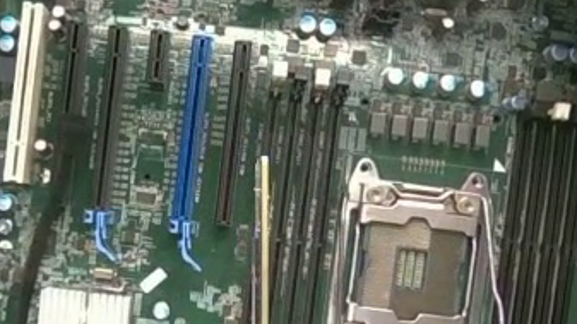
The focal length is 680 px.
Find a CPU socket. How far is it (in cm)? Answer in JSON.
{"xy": [410, 268], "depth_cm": 33.6}
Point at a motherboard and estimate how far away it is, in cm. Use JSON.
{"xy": [382, 83], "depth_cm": 33.6}
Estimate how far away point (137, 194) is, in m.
0.34
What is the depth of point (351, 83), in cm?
33.6
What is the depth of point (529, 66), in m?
0.34
